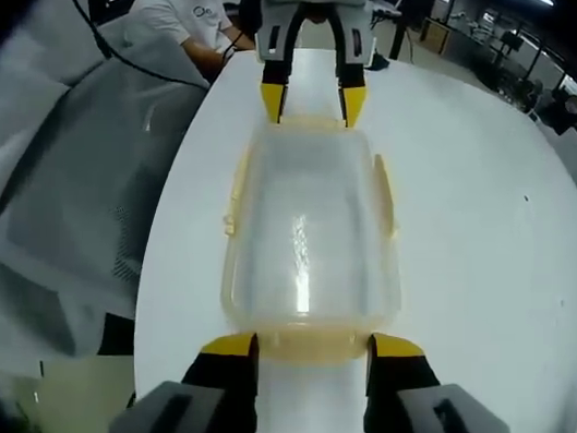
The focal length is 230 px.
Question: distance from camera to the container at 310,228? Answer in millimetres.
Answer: 207

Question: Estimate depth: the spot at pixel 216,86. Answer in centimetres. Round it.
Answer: 39

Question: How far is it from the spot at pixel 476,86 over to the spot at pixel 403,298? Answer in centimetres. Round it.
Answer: 403

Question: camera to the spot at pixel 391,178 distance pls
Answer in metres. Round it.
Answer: 0.26

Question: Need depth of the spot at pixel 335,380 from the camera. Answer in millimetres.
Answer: 153

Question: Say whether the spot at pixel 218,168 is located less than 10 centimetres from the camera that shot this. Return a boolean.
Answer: False

